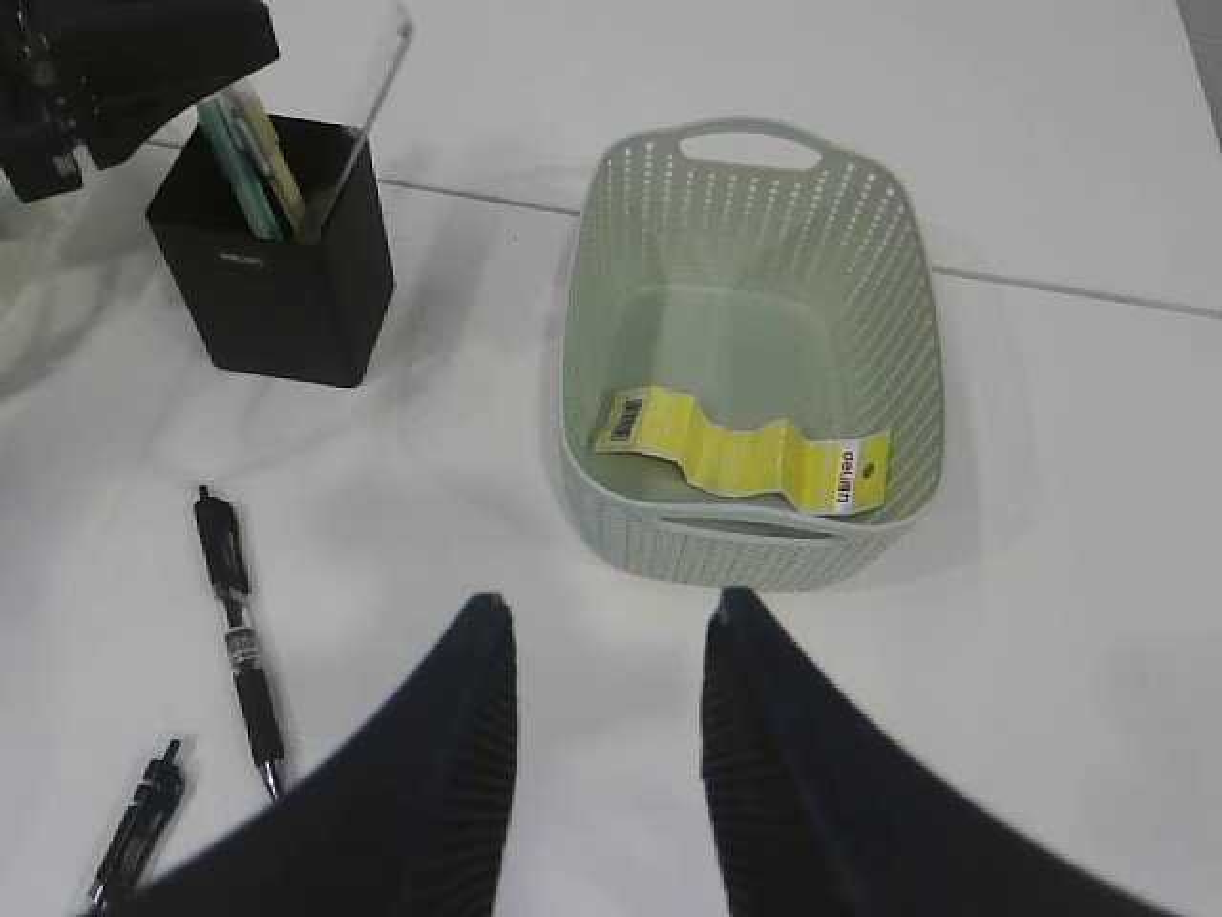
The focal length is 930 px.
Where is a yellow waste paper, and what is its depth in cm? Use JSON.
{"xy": [833, 476], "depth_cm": 43.8}
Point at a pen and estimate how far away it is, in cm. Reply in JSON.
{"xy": [214, 514], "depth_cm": 41.5}
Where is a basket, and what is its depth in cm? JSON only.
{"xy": [749, 287], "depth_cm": 51.2}
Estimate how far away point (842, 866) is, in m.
0.064
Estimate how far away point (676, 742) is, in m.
0.379
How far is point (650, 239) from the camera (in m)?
0.494
